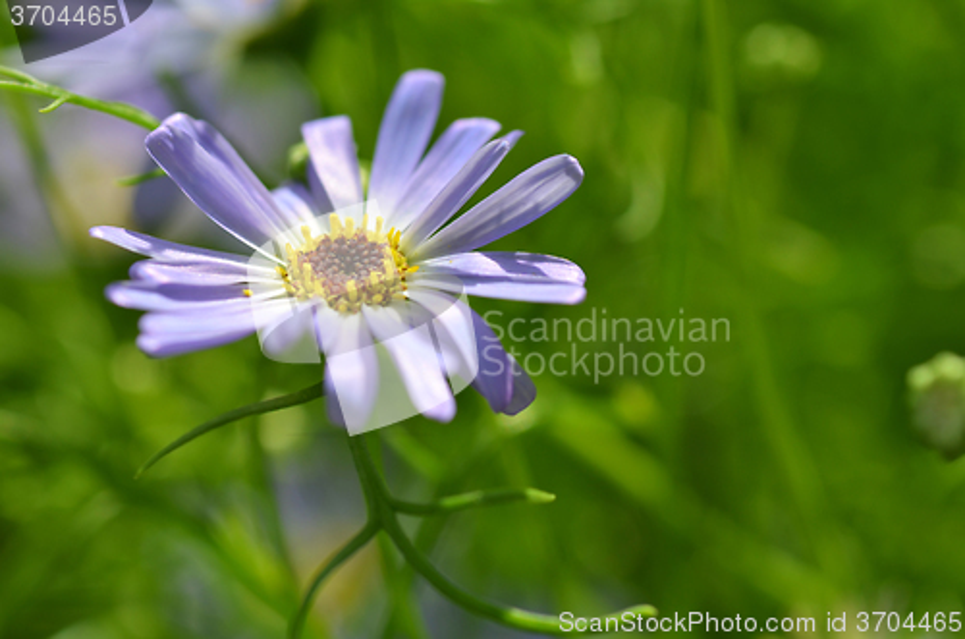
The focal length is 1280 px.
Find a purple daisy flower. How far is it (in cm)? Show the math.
Position in the image: (358, 255)
Edge pixels: (91, 232), (581, 271)
Apparent size = √((581 - 91)² + (271 - 232)²) = 492 px
Physical size ≈ 2.7 cm
Depth = focal length · physical size / apparent size = 1280 · 2.7 / 492 = 7.0 cm
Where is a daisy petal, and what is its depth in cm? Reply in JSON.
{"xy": [163, 248], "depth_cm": 6.8}
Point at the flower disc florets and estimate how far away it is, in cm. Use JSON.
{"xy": [348, 265], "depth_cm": 7.4}
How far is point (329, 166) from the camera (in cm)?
7.8
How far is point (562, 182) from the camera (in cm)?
6.9
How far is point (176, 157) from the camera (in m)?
0.069
